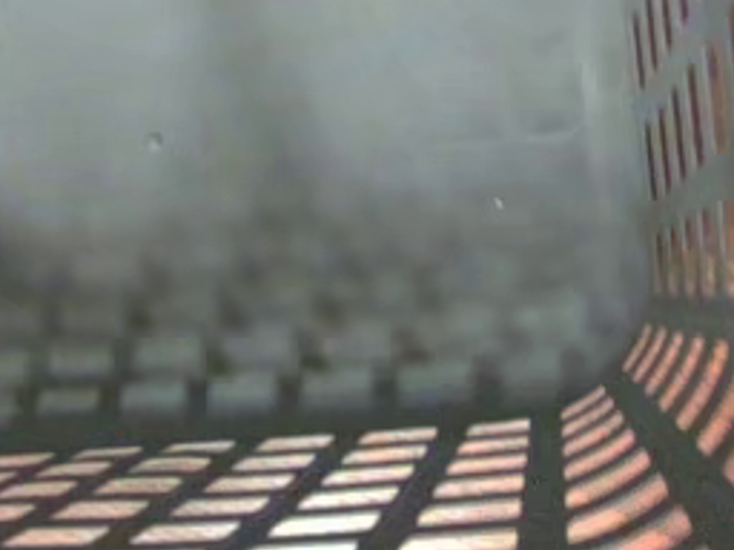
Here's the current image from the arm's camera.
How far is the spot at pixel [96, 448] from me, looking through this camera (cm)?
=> 36.1
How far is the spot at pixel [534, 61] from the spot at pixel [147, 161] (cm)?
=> 15.2
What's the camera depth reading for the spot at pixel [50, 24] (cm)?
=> 37.5
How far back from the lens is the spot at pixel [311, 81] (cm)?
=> 34.9
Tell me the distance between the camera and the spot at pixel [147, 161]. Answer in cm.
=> 36.4
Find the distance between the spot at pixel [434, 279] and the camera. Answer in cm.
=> 33.4
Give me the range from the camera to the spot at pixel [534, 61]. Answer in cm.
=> 32.7
